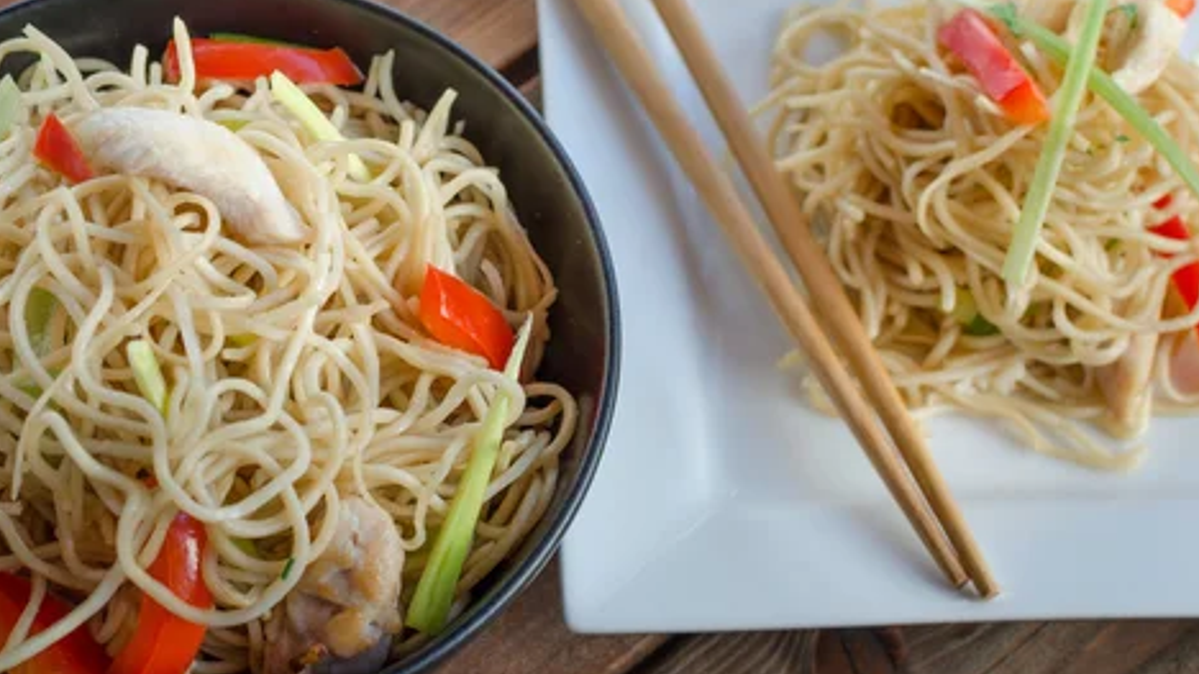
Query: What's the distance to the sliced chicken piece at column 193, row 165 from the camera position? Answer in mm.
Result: 369 millimeters
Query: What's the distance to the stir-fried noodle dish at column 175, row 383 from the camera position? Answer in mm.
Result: 365 millimeters
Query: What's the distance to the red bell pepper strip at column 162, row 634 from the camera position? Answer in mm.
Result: 353 millimeters
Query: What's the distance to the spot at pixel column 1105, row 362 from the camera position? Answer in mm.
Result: 445 millimeters
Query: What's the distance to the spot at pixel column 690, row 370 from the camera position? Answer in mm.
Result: 436 millimeters
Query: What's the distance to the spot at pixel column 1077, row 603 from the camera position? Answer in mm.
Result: 402 millimeters
